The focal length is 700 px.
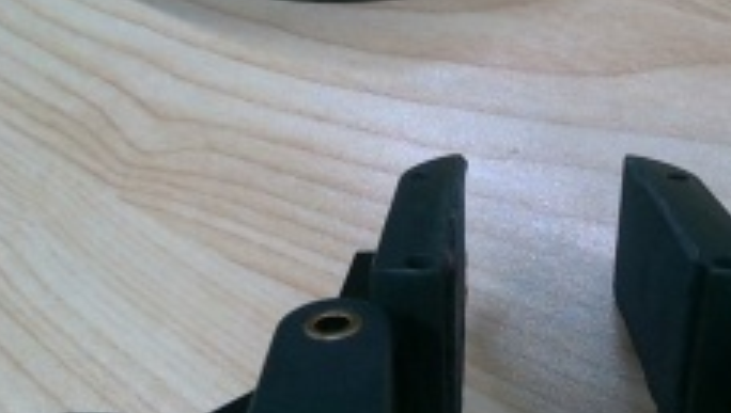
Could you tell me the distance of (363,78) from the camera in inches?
5.78

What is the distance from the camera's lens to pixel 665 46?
0.129m

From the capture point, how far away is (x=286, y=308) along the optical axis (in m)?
0.125

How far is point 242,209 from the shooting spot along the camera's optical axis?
139mm

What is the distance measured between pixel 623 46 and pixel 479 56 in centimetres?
2.9

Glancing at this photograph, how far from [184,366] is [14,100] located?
85mm

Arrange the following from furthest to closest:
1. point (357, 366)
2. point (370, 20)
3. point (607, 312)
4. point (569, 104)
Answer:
point (370, 20)
point (569, 104)
point (607, 312)
point (357, 366)

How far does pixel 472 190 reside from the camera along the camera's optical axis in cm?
12.6

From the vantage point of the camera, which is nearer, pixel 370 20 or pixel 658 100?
pixel 658 100

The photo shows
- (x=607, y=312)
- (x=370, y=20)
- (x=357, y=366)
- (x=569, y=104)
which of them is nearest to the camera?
(x=357, y=366)

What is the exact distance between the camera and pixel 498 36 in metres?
0.142

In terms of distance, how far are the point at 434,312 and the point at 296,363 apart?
0.050 feet

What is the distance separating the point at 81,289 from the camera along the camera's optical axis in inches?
5.54

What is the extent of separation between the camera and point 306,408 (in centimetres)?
6.1

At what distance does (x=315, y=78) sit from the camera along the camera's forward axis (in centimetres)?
15.0

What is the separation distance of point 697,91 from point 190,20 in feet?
0.377

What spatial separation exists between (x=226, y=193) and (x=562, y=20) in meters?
0.076

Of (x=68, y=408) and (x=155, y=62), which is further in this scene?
(x=155, y=62)

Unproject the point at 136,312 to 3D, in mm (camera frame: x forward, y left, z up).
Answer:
(135, 40, -19)

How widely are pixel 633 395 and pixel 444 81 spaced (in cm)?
7.1

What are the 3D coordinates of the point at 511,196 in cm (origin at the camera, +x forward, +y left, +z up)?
(12.3, -2.6, 0.2)

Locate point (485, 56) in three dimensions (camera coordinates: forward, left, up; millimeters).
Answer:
(140, -25, 31)
